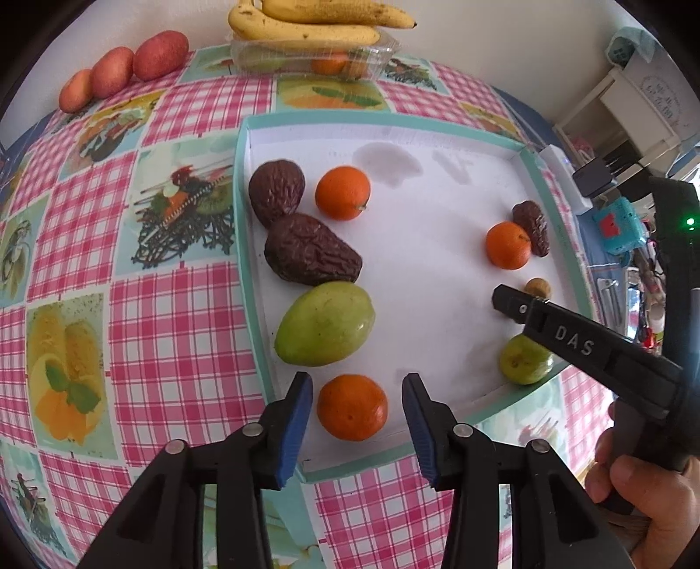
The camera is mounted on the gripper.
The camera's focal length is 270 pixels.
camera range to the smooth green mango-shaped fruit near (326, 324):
0.119 metres
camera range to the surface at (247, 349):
0.144 metres
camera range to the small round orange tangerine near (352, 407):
0.120 metres
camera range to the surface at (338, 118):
0.167 metres
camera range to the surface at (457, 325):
0.176 metres
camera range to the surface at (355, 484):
0.139 metres
